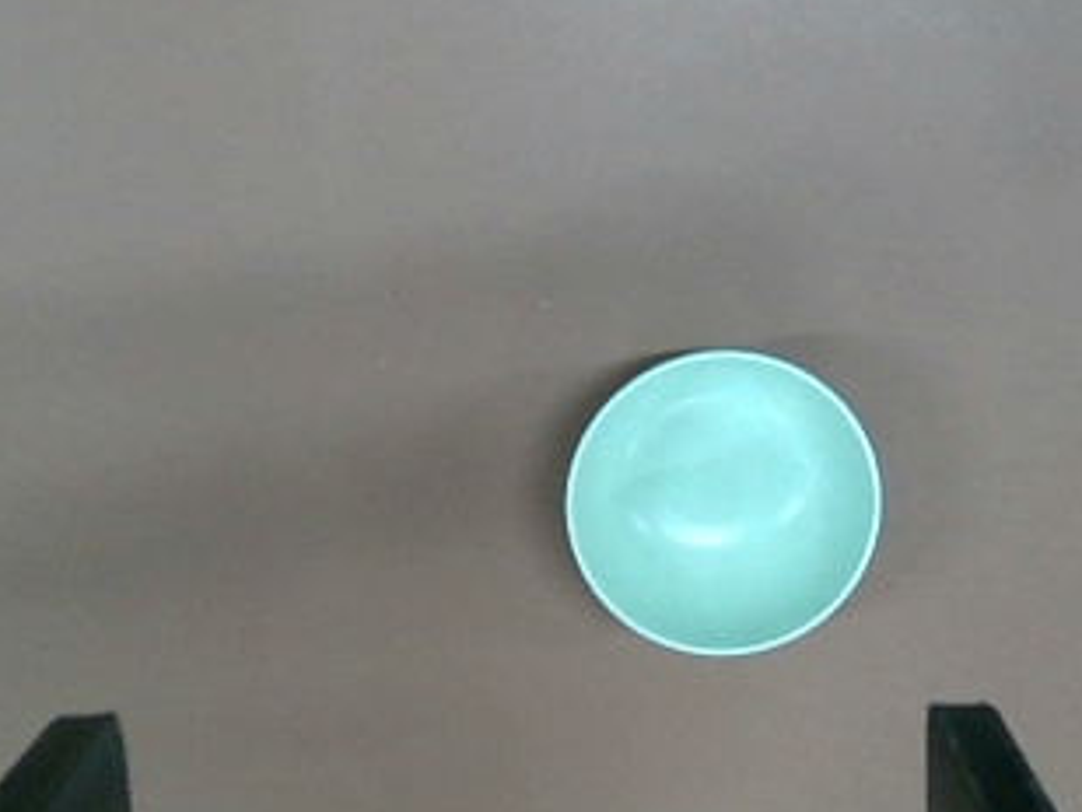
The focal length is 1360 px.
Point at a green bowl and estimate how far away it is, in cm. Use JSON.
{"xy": [723, 505], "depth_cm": 62.4}
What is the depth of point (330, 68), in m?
0.605
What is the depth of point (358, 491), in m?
0.629
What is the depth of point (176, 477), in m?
0.628
